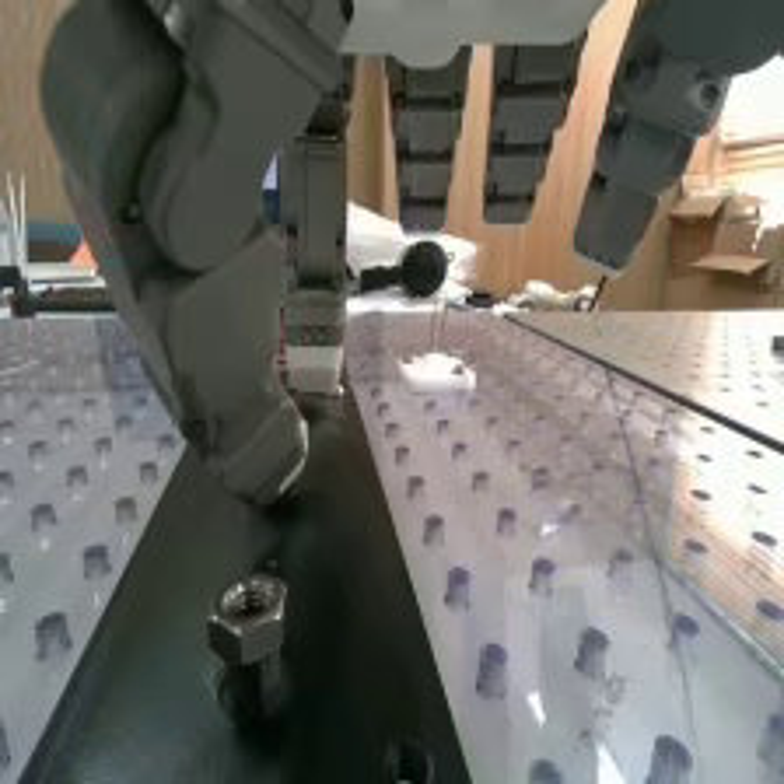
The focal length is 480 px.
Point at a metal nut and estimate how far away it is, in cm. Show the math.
Location: (246, 617)
Edge pixels: (211, 619), (281, 619)
Size in pixels = 281 - 211 = 70 px
Real size: about 1.2 cm
Distance = focal length * real size / size in pixels = 480 * 1.2 / 70 = 8.2 cm
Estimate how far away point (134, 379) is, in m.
0.280
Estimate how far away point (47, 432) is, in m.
0.209
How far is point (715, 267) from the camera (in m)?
2.576
